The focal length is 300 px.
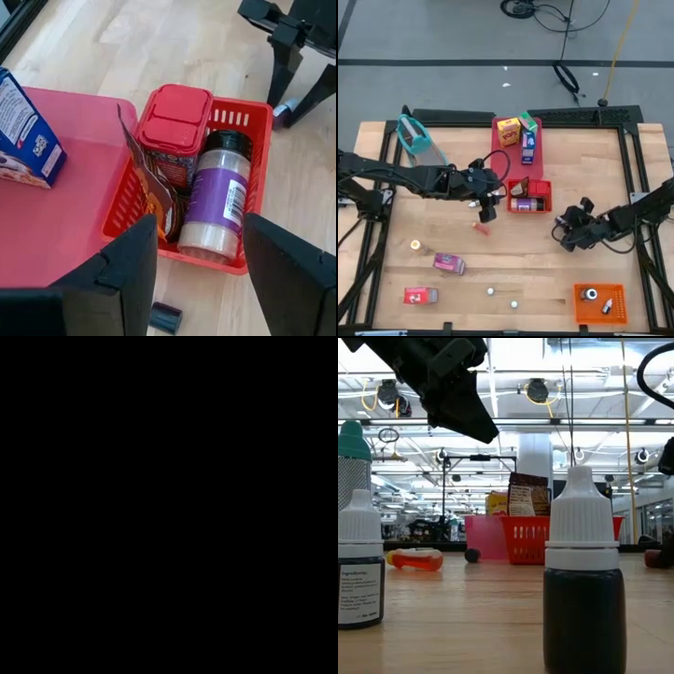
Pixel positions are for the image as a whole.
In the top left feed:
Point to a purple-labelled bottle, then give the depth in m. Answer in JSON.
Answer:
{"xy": [215, 197], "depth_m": 0.239}

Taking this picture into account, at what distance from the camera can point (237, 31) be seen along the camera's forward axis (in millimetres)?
409

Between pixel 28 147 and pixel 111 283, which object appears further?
pixel 28 147

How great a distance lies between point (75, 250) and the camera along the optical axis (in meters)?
0.278

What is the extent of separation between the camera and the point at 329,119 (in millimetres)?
324

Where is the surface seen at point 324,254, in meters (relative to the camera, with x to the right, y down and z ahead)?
(0.038, 0.021, 0.073)

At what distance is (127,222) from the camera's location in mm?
258

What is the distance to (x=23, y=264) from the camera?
276 millimetres

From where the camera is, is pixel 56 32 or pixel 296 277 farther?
pixel 56 32

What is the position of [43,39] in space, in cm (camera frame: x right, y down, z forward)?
(-18.1, -18.7, 44.0)

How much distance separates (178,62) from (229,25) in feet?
0.321

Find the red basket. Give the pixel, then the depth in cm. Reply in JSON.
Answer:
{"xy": [242, 122], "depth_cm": 28.3}

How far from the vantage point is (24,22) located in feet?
1.485

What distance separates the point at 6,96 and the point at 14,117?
1.8 centimetres

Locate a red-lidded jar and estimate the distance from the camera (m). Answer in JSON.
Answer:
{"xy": [174, 126], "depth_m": 0.232}

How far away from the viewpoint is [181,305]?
24.6 cm

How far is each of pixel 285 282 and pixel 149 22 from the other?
0.437m

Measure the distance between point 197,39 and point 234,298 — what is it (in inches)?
12.74

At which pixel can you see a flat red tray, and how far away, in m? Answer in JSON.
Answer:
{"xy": [46, 214], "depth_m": 0.299}

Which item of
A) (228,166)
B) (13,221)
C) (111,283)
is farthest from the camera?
(13,221)

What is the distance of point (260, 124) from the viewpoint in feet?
0.894
